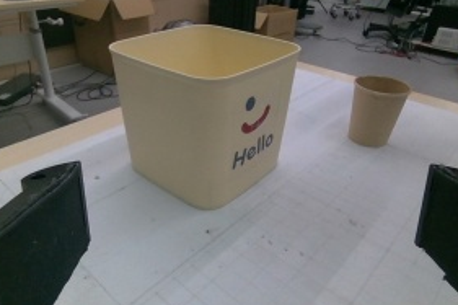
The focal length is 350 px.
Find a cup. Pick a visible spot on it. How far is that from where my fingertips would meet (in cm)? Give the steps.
Where the fingertips would meet: pixel (249, 178), depth ≈ 11.2 cm
Cup: pixel (377, 110), depth ≈ 46.4 cm
Ahead = object depth - fingertip depth = 46.4 - 11.2 = 35.2 cm
Right of the fingertips ≈ 20.3 cm
Down from the fingertips ≈ -6.9 cm
Straight-line distance = √(ahead² + right² + down²) = √(35.2² + 20.3² + (-6.9)²) = 41.2 cm
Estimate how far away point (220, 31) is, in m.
0.433
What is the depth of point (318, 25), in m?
3.860
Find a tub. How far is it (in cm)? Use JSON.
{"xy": [207, 113], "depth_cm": 30.9}
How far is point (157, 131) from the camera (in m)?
0.358
